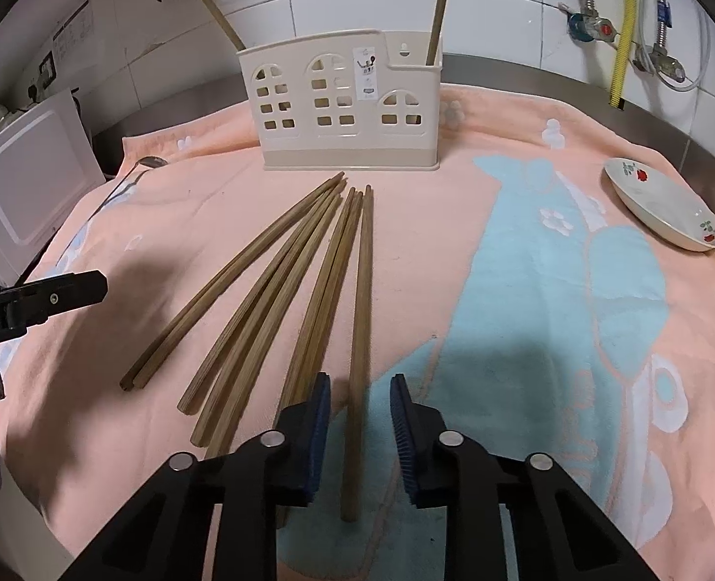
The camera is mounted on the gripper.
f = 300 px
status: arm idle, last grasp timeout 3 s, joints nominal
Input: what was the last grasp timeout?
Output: 3 s
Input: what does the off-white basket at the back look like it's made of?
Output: Looks like plastic
Input: Which sits closer to the camera, the beige holder seen at [344, 105] or the chopsticks seen at [280, 287], in this frame?
Output: the chopsticks
Input: Tell me the distance from the camera to point [478, 75]. [m]
Output: around 0.290 metres
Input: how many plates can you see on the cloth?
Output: There is one plate.
Input: What's the distance from my viewpoint to point [183, 365]? [m]
Output: around 0.148 metres
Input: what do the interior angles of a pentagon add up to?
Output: They add up to 540 degrees.
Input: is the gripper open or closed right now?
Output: The gripper is open.
